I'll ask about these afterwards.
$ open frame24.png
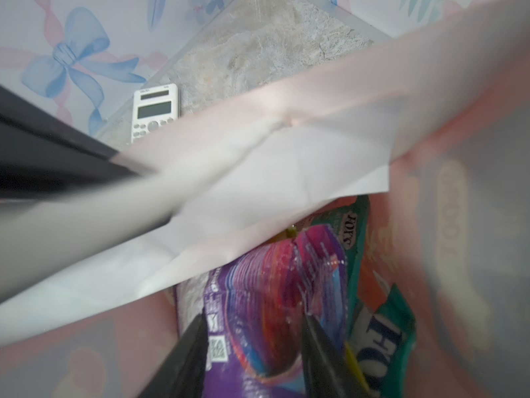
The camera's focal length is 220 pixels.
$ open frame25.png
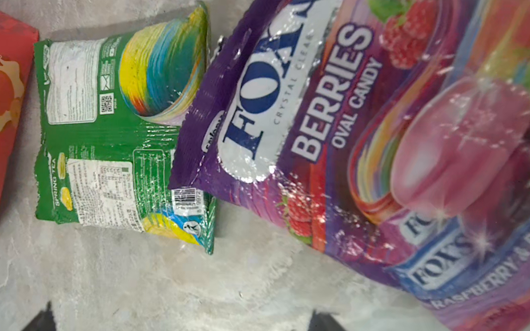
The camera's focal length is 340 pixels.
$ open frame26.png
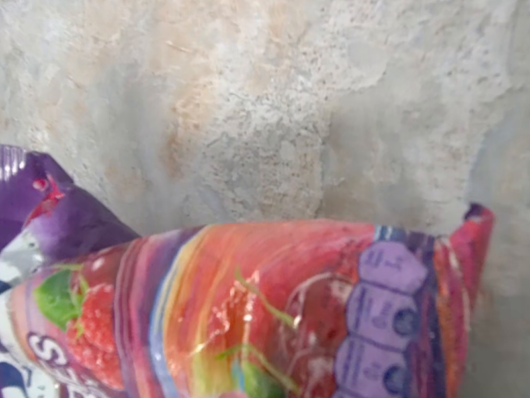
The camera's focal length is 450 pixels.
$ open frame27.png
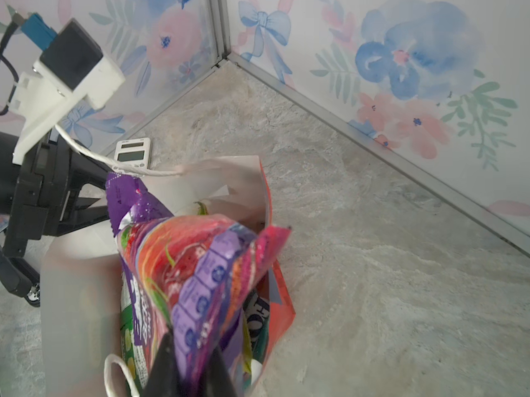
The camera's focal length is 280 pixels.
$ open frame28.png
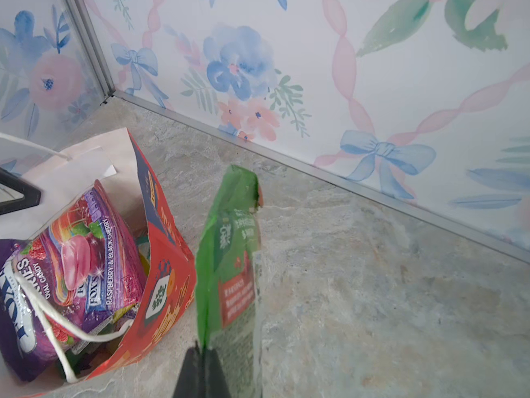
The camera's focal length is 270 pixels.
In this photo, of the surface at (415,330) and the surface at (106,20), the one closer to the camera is the surface at (415,330).
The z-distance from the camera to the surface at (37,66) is fifty-two centimetres.
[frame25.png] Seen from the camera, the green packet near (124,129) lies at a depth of nineteen centimetres.
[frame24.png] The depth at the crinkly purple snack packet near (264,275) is eleven centimetres.
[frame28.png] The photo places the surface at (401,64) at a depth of forty-five centimetres.
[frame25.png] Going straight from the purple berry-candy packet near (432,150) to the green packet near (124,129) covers fifteen centimetres.
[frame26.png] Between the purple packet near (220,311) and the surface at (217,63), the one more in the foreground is the purple packet near (220,311).
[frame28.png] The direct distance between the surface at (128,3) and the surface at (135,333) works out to sixty centimetres.
